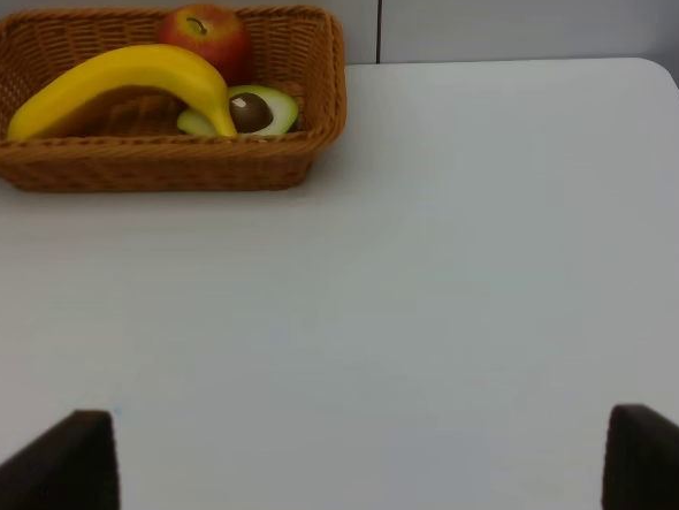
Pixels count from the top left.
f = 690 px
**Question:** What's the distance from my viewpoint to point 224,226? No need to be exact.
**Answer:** 49 cm

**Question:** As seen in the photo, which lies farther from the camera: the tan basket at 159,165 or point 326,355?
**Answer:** the tan basket at 159,165

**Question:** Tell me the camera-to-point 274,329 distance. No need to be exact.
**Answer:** 42 cm

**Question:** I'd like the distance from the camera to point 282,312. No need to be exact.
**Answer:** 43 cm

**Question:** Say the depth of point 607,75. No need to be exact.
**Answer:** 61 cm

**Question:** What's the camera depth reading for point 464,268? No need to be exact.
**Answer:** 46 cm

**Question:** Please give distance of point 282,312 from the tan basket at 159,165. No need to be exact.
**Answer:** 14 cm

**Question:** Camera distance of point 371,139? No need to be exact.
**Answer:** 55 cm

